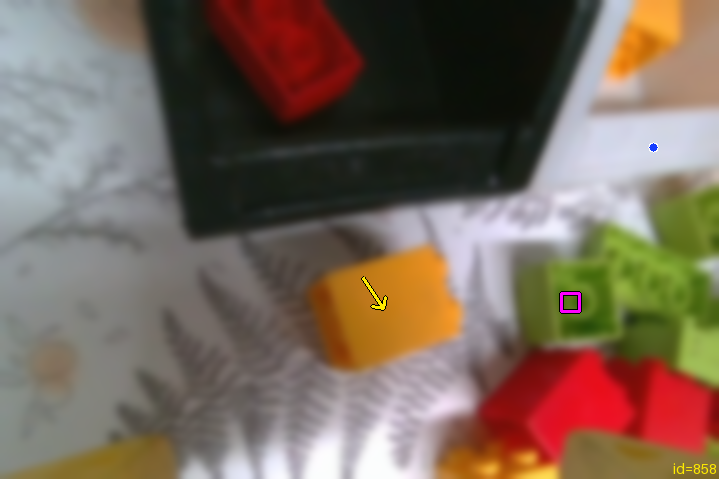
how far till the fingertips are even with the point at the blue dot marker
Approx. 4.7 inches.
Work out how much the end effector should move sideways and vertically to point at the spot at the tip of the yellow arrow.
0.2 inches to the right and 0.1 inches up in the gripper frame.
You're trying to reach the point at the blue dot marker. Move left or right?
Looks like right.
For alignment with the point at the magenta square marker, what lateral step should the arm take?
Probably 3.3 inches to the right.
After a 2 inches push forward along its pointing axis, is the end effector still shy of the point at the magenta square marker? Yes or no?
Yes.
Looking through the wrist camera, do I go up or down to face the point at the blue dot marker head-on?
Nudge it up.
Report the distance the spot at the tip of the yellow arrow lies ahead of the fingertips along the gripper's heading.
Still 2.2 inches.
